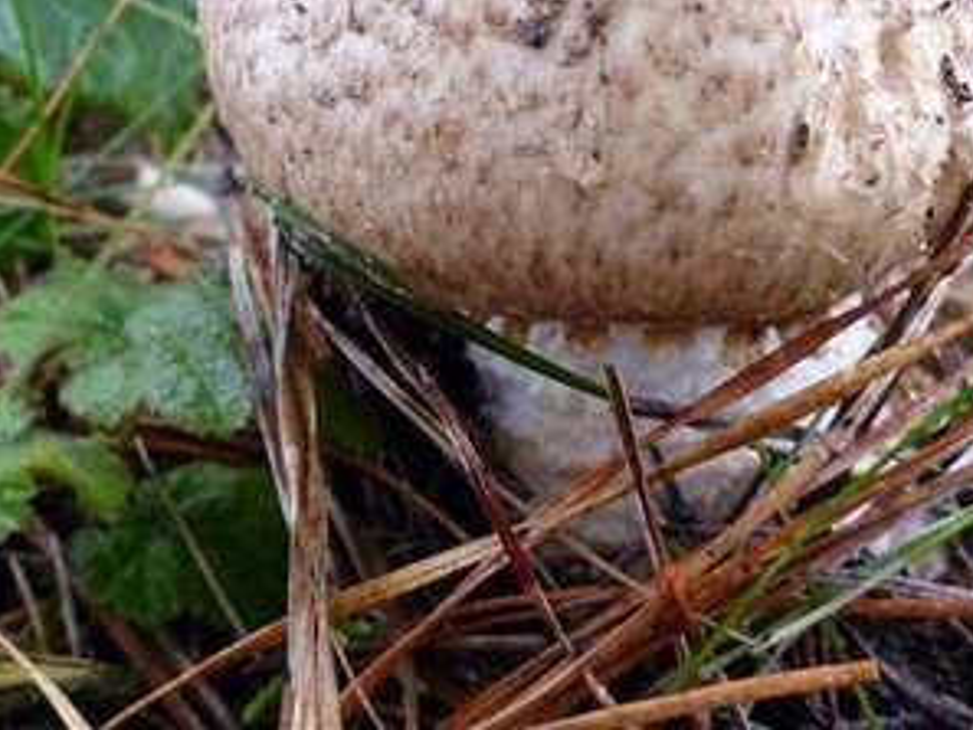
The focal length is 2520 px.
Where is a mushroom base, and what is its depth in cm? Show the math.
Position in the image: (647, 371)
Opposite edges: (489, 430), (869, 348)
Span in pixels = sqrt((869 - 489)^2 + (430 - 348)^2) = 389 px
True span ≈ 4.5 cm
Distance from the camera = focal length * true span / span in pixels = 2520 * 4.5 / 389 = 29.2 cm
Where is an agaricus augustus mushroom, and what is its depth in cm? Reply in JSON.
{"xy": [620, 24], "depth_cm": 25.2}
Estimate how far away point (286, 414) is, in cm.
28.1
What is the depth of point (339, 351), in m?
0.30
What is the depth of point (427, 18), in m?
0.26
